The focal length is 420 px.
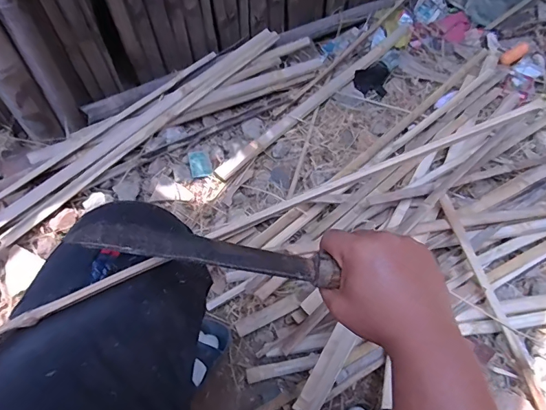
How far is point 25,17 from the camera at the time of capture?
0.762 meters

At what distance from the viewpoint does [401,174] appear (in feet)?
2.976

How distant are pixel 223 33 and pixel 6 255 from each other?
2.305 feet

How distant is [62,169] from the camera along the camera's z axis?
2.911 feet

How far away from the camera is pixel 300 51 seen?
114.1 cm

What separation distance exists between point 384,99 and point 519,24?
1.686 ft

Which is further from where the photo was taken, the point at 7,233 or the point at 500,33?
the point at 500,33

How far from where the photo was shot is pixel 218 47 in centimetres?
107.0

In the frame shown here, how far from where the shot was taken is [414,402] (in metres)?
0.293

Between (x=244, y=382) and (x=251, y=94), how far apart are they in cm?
66.3

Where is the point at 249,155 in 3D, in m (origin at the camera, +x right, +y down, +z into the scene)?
(-0.053, -0.114, 0.971)

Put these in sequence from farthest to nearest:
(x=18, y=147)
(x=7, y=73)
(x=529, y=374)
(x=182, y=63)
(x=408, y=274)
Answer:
1. (x=182, y=63)
2. (x=18, y=147)
3. (x=7, y=73)
4. (x=529, y=374)
5. (x=408, y=274)

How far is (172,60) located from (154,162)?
0.902 ft

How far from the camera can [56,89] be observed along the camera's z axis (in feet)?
2.919

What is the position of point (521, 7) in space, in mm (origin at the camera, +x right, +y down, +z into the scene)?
(747, -594, 1260)

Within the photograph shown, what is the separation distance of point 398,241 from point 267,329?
494mm

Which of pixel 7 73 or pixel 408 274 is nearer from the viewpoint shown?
pixel 408 274

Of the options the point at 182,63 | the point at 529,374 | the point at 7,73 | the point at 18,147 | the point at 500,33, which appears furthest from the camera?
the point at 500,33

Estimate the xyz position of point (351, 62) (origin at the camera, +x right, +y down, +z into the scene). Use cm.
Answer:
(22.0, -39.9, 117.3)

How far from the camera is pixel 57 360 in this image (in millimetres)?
376

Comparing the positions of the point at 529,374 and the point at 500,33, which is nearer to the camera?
the point at 529,374

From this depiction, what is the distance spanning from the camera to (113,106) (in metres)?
0.955

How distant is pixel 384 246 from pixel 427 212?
1.664 ft
